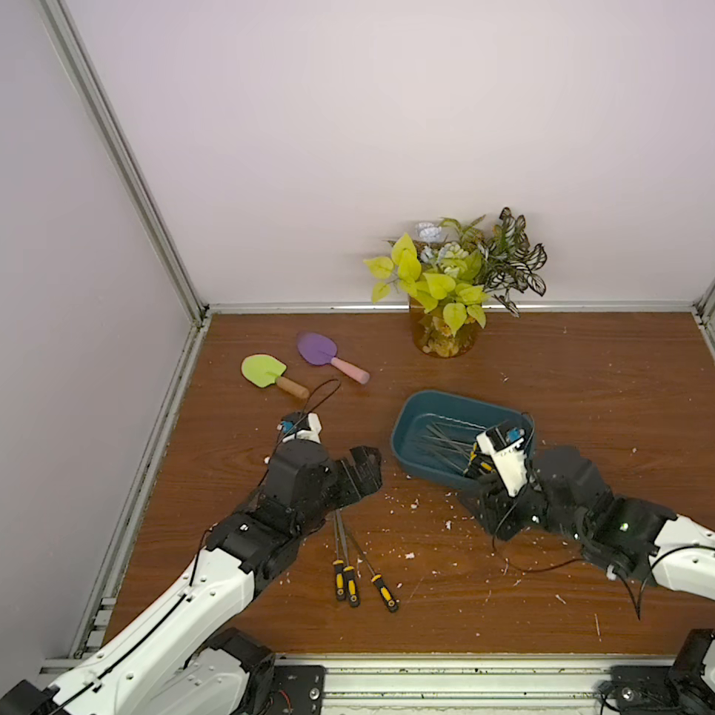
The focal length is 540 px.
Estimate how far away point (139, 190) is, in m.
1.004
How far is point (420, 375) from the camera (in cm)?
113.4
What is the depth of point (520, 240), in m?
0.979
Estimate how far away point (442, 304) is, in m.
0.984
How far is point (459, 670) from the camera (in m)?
0.787
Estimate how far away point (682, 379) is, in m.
1.118
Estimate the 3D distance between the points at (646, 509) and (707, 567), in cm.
9.1
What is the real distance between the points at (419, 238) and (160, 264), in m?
0.568
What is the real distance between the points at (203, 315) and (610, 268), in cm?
93.6
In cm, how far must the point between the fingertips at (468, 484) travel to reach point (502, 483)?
10.1
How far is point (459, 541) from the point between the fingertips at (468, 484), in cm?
15.3
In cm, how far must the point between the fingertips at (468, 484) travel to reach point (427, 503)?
17.1
